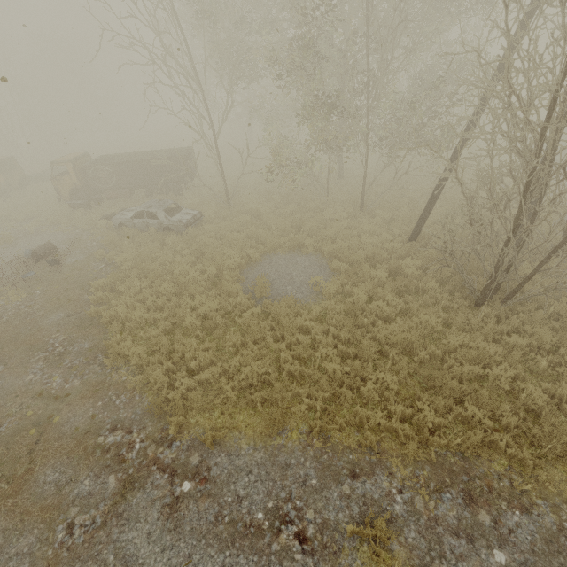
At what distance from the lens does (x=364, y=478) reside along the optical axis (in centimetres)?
502

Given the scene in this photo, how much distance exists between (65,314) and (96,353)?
8.65ft

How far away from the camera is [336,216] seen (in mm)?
13172

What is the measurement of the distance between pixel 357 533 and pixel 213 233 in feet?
37.0

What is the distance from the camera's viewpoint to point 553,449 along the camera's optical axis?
491 centimetres

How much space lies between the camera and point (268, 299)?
9.30 m

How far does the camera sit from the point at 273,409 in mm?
6008

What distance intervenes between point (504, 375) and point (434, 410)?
5.64 feet

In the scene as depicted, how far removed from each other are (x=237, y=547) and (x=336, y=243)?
937 centimetres

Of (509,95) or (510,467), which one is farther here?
(509,95)

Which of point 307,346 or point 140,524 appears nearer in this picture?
point 140,524

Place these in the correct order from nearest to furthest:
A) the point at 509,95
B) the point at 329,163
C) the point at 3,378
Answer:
the point at 509,95, the point at 3,378, the point at 329,163

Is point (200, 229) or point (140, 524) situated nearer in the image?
point (140, 524)

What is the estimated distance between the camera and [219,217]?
15031 millimetres

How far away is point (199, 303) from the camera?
28.7 feet

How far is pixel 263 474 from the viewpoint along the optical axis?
5.18 m

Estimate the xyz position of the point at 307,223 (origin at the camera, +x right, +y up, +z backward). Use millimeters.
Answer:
(1090, 2676, -12688)

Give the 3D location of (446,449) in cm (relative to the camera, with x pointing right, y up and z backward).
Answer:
(307, -312, -532)

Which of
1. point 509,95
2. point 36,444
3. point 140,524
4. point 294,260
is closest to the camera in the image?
point 140,524

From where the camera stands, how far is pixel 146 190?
17562 millimetres

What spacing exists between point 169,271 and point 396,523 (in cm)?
1007
